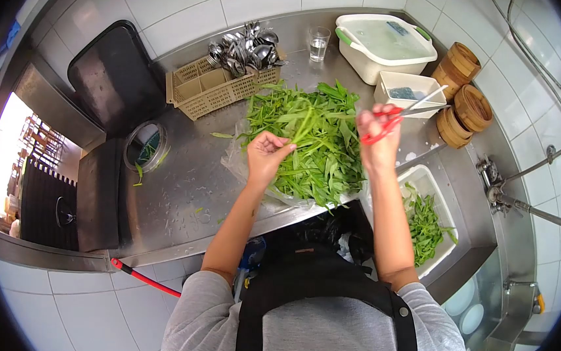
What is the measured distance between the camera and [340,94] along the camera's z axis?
0.555 m

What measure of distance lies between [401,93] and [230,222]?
0.717m

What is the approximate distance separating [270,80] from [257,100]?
8.6cm

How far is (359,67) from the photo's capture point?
0.653 metres

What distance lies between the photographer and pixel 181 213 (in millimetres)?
581

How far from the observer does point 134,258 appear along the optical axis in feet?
1.639

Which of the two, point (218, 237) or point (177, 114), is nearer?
point (218, 237)

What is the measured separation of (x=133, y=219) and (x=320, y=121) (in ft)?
2.313

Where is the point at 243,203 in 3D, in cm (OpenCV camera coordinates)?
(-7.1, 5.3, 38.4)

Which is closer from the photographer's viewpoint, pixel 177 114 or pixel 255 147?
pixel 255 147

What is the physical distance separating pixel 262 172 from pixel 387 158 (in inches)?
8.91

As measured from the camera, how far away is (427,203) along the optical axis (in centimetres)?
68.9

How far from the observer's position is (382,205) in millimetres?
318

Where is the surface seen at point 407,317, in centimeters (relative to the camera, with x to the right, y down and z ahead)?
(16.3, 18.9, 17.6)

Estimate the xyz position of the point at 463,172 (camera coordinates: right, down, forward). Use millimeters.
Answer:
(843, -2, 644)

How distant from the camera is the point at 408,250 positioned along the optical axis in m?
0.310

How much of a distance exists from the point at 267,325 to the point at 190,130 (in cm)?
67.6

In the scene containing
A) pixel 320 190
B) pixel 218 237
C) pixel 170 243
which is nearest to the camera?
pixel 218 237

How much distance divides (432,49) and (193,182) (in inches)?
42.45

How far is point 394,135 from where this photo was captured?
11.73 inches

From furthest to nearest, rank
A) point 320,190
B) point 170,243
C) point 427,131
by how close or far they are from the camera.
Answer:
point 427,131 → point 170,243 → point 320,190

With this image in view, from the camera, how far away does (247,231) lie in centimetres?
40.0

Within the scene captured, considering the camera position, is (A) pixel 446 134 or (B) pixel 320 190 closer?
(B) pixel 320 190
